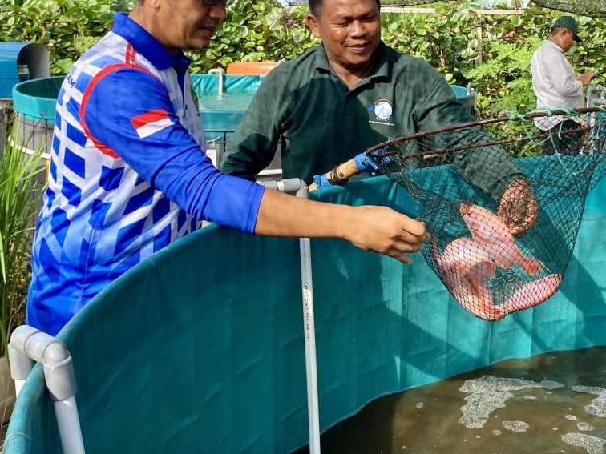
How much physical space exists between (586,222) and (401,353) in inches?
51.0

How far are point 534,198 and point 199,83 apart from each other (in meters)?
7.67

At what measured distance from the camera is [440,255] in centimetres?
322

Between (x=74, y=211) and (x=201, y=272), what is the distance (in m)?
0.74

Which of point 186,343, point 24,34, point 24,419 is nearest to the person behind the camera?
point 24,419

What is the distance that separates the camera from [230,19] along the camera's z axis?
12.7 metres

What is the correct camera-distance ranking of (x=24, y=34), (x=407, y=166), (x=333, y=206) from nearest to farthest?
(x=333, y=206)
(x=407, y=166)
(x=24, y=34)

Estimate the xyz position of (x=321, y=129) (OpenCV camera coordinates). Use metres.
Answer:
(0.08, -0.39, 3.51)

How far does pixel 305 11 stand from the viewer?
42.5ft

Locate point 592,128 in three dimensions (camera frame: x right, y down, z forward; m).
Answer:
(1.13, -0.39, 3.41)

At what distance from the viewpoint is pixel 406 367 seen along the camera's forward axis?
4.28 metres

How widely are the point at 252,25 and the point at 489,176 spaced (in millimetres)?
9964

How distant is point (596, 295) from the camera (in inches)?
188

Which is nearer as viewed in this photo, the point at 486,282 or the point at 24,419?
the point at 24,419

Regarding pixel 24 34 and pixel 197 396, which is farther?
pixel 24 34

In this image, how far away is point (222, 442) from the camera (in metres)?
3.07

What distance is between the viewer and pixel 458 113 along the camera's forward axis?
330cm

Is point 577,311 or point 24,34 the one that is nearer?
point 577,311

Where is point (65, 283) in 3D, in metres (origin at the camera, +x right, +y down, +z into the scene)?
(-0.58, 0.14, 2.21)

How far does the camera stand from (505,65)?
40.3ft

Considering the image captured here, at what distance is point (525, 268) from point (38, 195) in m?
2.41

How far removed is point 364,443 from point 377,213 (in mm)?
2008

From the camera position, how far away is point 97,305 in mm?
2084
